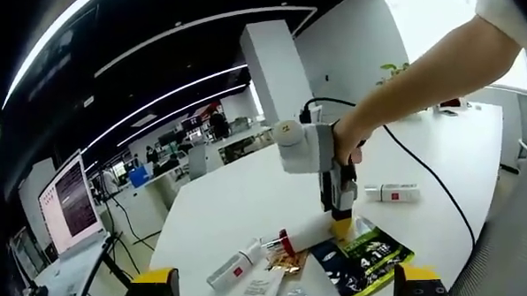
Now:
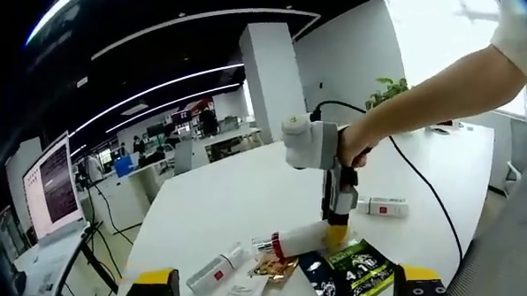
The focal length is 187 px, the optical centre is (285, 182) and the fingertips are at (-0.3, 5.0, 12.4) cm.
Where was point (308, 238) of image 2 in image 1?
[315, 231]
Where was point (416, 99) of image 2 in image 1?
[407, 82]
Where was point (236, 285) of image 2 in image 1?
[255, 280]
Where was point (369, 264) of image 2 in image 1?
[382, 250]
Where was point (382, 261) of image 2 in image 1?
[395, 247]
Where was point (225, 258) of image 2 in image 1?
[243, 254]
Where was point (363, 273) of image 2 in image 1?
[377, 259]
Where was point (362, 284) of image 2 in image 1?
[377, 270]
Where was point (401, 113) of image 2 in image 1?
[392, 100]
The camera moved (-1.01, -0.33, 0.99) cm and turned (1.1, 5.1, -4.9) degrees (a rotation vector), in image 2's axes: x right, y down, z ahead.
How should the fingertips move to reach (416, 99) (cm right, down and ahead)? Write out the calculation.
In image 1: (407, 82)
Lens distortion: too large to triangulate
Depth by eye ≈ 18.8 cm
Right of the camera ≈ 17.9 cm
Down from the camera ≈ -11.3 cm
From the fingertips = (right, down, depth) − fingertips = (17.9, -11.3, 18.8) − (-0.3, 5.0, 12.4) = (18.2, -16.3, 6.4) cm
Between the fingers? no
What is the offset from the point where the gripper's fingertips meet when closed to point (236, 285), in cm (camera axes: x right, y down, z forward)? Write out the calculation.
In image 1: (255, 280)
Lens distortion: too large to triangulate
Depth by eye ≈ 23.9 cm
Right of the camera ≈ -7.2 cm
Down from the camera ≈ 15.3 cm
From the fingertips = (right, down, depth) − fingertips = (-7.2, 15.3, 23.9) − (-0.3, 5.0, 12.4) = (-6.9, 10.3, 11.5) cm
Between the fingers? no
